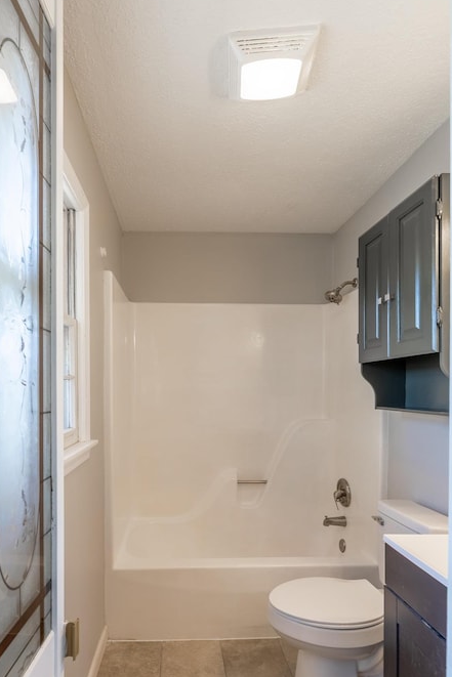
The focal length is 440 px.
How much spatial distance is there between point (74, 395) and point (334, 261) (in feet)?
7.40

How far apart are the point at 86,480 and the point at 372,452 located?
1620 mm

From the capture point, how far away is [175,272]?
3326 millimetres

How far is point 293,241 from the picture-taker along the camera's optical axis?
344 cm

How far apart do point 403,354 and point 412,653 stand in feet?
3.43

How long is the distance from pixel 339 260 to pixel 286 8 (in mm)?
2042

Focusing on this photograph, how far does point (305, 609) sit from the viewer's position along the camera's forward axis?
171 cm

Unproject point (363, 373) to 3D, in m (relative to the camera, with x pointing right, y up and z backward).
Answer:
(0.68, -0.19, -2.25)

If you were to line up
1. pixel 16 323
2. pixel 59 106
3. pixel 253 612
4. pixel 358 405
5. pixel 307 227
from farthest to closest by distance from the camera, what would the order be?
pixel 307 227
pixel 358 405
pixel 253 612
pixel 59 106
pixel 16 323

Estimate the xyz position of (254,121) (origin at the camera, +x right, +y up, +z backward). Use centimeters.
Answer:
(11, 87, -195)

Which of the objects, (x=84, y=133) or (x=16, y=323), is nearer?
(x=16, y=323)

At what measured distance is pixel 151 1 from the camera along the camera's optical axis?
4.52ft

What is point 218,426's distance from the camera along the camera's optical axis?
3.25 meters

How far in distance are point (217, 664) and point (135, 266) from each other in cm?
258

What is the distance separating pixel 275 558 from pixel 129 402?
144 centimetres

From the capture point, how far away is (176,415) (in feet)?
10.6

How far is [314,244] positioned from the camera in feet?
11.3

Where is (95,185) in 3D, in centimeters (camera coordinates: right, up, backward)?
(-65, 74, -224)

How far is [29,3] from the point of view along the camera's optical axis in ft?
2.74

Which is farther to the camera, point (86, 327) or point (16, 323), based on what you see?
point (86, 327)

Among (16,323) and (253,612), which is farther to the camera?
(253,612)

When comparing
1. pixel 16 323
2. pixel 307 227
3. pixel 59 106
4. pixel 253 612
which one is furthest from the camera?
pixel 307 227

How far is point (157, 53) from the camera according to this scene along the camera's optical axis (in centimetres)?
157
